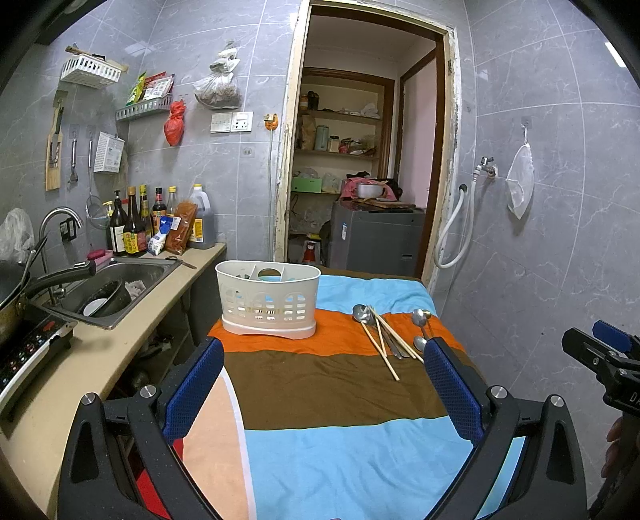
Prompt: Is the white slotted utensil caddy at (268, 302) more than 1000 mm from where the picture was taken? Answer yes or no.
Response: No

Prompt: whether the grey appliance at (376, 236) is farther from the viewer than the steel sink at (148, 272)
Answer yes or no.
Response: Yes

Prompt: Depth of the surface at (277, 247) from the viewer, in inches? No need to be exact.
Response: 40 in

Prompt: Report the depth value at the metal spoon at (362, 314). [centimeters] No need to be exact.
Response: 54 cm

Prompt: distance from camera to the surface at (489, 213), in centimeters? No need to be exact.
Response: 83 cm

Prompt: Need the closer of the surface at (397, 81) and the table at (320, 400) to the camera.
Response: The table at (320, 400)

